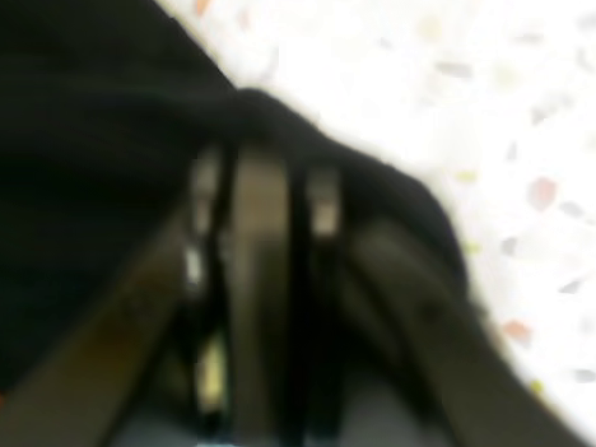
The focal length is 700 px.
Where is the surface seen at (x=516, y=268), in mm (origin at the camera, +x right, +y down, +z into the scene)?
(93, 19, 300)

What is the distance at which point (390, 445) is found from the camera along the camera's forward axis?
0.270 ft

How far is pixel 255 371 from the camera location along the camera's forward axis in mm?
97

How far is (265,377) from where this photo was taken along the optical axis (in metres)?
0.097

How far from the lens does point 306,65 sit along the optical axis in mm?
300

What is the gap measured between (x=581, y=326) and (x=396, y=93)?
0.127 m

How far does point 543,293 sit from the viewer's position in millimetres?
300

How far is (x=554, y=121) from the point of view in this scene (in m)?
0.296

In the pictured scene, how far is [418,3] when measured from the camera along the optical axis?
11.71 inches

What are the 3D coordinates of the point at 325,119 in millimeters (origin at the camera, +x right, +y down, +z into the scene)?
(11, -44, 300)

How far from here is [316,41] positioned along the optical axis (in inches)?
11.80

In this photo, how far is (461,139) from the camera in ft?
0.979

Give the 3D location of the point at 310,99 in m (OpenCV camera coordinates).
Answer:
(0.005, -0.052, 0.301)
